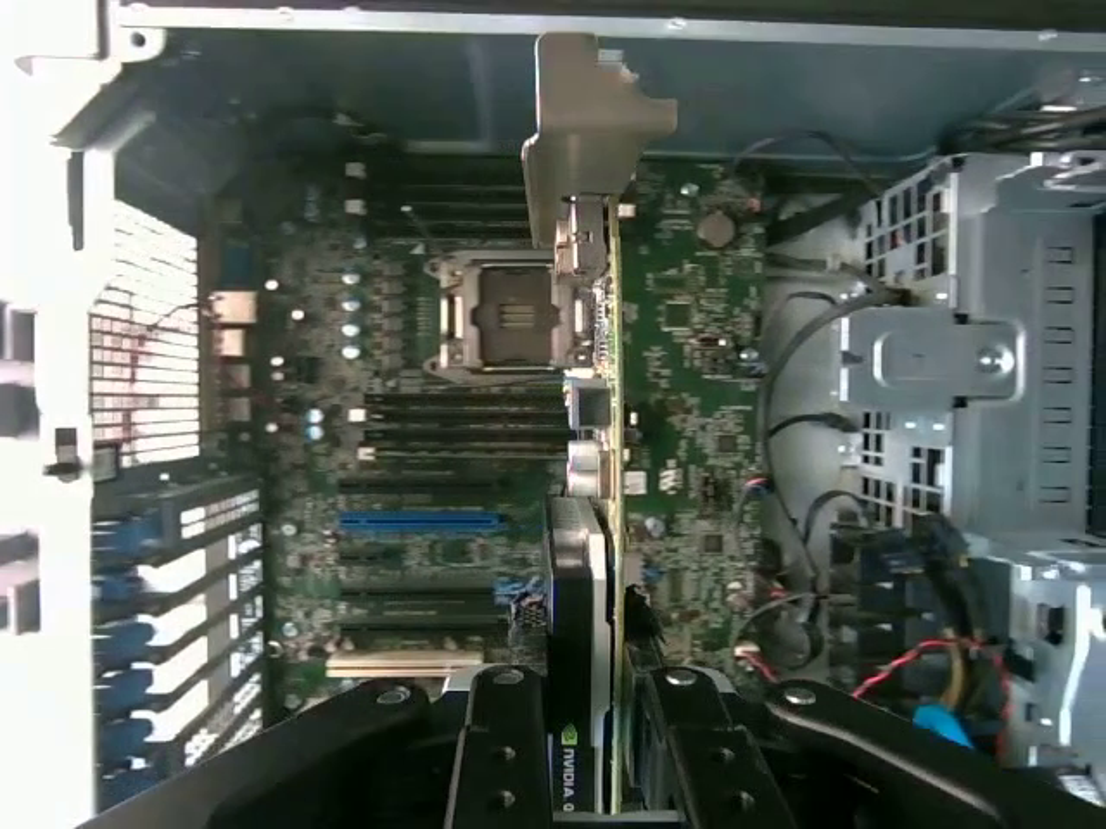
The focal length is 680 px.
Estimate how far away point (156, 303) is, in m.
0.306
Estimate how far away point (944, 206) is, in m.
0.322
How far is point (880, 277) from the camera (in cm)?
38.5
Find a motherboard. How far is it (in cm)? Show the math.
Location: (412, 465)
Opposite edges: (247, 432), (750, 432)
Apparent size = 750 - 247 = 503 px
True size ≈ 28.7 cm
Depth = focal length * true size / apparent size = 680 * 28.7 / 503 = 38.8 cm
